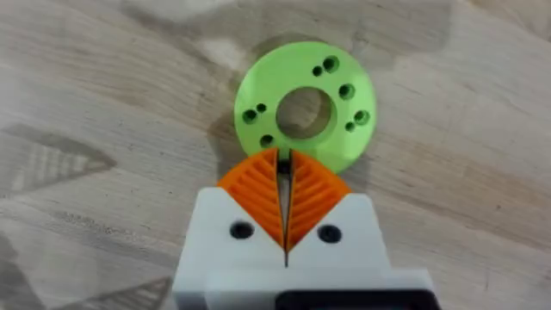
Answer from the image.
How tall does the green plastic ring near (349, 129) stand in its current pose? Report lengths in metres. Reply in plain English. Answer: It stands 0.019 m high.
